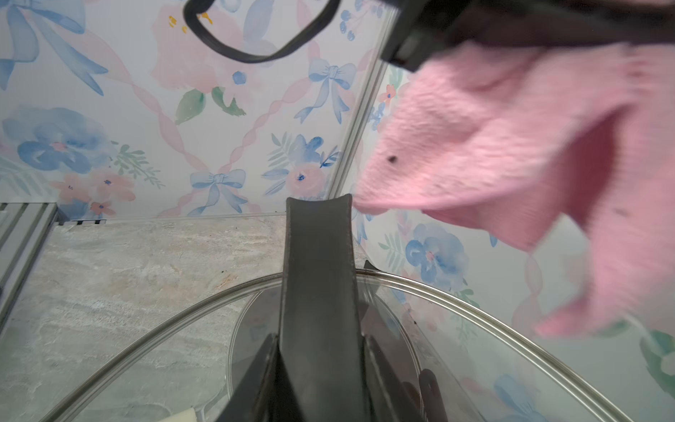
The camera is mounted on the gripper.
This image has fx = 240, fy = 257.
dist the point at (321, 150) to the point at (95, 165) (m): 0.56
the point at (292, 80) depth from viewpoint (m): 0.60
nearer the camera, the point at (131, 33) or the point at (83, 161): point at (131, 33)
camera-to-point at (95, 165) distance (m): 0.49
dist the point at (510, 397) to the point at (292, 80) (m): 0.78
